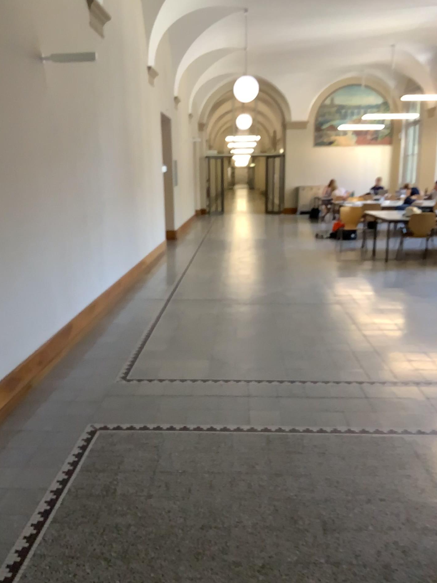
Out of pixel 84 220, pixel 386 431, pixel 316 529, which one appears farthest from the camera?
pixel 84 220

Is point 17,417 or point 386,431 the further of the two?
point 17,417

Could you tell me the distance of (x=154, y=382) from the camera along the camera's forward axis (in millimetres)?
3680

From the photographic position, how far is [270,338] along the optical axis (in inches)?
181

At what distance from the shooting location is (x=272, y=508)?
90.5 inches

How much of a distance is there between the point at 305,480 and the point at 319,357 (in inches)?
68.5

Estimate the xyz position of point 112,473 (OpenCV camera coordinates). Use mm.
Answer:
(-541, 928, 2564)

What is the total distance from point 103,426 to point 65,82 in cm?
308

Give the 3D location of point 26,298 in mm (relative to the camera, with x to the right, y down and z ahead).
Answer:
(-1388, 54, 3611)

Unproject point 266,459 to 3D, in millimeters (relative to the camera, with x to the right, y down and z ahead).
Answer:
(253, 896, 2682)

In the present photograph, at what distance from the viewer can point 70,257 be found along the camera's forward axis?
14.8 ft

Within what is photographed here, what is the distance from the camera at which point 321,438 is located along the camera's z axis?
288 centimetres

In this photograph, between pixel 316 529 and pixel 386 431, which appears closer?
pixel 316 529

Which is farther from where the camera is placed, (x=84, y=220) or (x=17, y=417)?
(x=84, y=220)

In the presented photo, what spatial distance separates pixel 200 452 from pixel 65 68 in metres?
3.54

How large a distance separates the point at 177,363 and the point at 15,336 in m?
1.25

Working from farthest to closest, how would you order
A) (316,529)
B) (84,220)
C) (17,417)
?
1. (84,220)
2. (17,417)
3. (316,529)

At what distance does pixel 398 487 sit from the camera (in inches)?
96.1

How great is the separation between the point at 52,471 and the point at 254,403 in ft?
4.38

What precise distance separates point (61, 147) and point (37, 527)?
3.13m

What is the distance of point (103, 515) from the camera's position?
2266 millimetres

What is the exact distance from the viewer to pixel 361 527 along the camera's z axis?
2.18 meters

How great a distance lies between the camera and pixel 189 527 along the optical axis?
7.18 ft
